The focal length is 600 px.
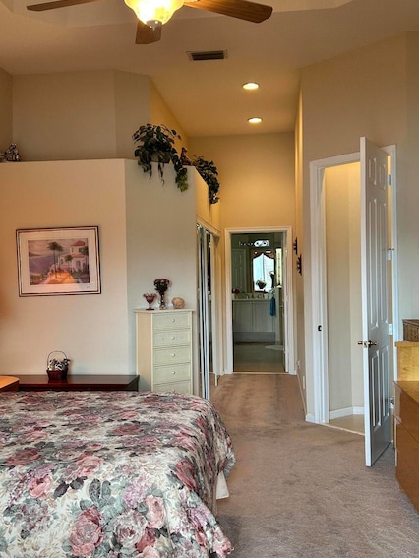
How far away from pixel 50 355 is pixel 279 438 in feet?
6.87

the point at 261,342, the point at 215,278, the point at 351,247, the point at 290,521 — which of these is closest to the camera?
the point at 290,521

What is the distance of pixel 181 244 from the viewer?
216 inches

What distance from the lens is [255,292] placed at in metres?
12.6

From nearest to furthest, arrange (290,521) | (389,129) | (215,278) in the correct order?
(290,521)
(389,129)
(215,278)

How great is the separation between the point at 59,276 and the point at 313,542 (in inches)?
122

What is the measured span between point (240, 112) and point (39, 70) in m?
2.62

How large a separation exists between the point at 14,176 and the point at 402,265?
131 inches

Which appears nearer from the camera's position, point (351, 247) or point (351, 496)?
point (351, 496)

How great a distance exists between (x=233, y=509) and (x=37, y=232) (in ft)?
9.49

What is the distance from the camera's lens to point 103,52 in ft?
16.5

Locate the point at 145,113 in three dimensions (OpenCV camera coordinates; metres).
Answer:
(-0.61, -1.57, 5.67)

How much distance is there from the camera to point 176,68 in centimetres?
549

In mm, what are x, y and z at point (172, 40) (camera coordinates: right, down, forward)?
(-297, -1907, 4800)

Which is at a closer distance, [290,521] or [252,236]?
[290,521]

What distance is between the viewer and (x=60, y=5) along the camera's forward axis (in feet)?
9.96

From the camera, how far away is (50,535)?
202 centimetres

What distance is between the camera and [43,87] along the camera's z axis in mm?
5503

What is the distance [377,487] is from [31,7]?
352 cm

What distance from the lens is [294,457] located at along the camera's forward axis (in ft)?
14.9

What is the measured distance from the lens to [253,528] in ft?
10.8

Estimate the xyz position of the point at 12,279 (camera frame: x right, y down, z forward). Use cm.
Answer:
(-174, 0, 520)

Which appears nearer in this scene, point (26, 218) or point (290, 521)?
point (290, 521)
